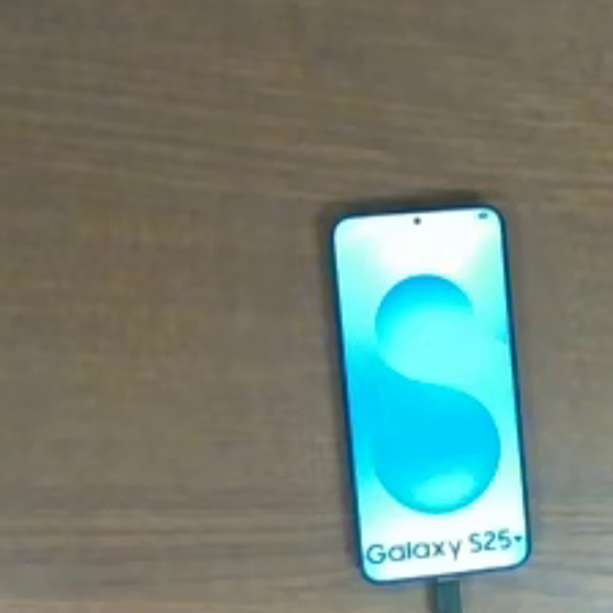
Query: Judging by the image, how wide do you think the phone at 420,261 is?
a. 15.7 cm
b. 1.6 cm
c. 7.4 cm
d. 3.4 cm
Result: c
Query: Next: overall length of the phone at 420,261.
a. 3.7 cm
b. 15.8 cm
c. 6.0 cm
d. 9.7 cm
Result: b
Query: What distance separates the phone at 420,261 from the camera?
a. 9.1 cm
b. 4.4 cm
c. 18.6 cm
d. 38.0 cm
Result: d
